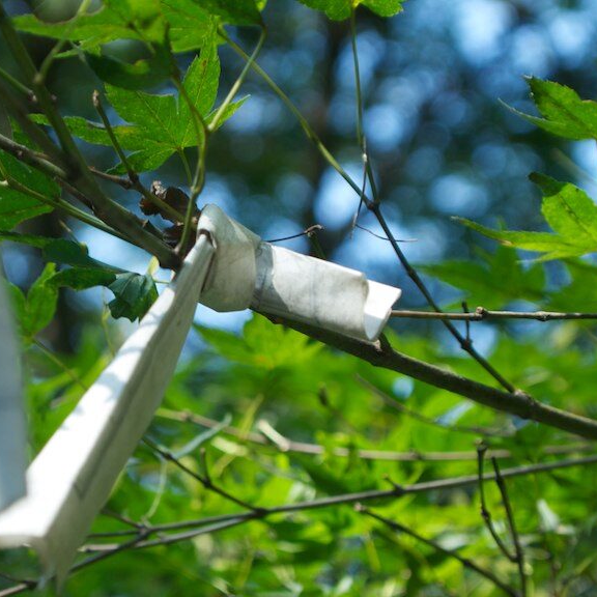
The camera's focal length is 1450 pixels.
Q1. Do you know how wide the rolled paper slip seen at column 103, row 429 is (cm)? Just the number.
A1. 1.5

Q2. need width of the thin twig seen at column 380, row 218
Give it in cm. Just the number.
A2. 0.2

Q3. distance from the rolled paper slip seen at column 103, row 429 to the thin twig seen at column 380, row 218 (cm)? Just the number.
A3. 13.5

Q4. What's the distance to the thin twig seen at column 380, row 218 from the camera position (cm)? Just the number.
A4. 40.8

